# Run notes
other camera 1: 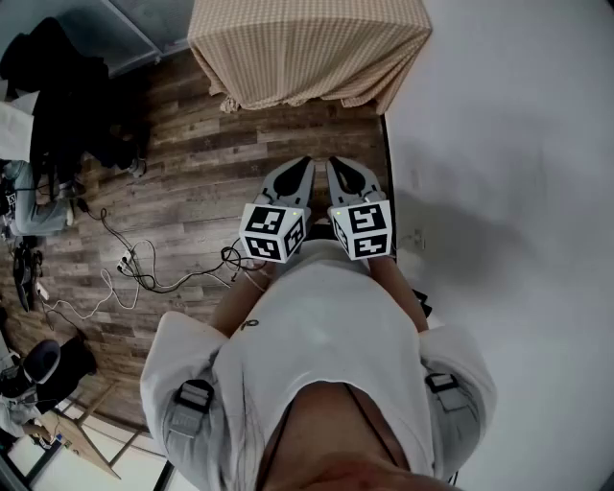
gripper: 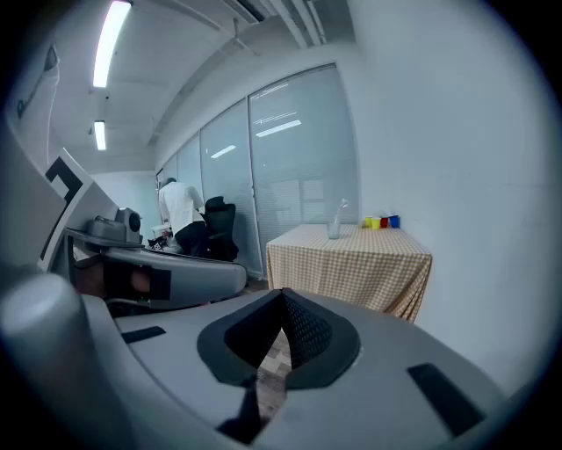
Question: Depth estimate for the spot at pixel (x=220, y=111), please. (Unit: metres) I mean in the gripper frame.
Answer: Depth: 1.51 metres.

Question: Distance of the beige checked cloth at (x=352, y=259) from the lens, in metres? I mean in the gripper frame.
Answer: Maybe 0.53 metres.

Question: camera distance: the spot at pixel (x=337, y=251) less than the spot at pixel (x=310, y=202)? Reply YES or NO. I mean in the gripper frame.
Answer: YES

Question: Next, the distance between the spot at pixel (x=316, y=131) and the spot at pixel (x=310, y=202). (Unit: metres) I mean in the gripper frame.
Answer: Around 0.67 metres.

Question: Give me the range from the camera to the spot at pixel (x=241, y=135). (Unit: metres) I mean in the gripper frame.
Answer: The spot at pixel (x=241, y=135) sits about 1.43 metres away.

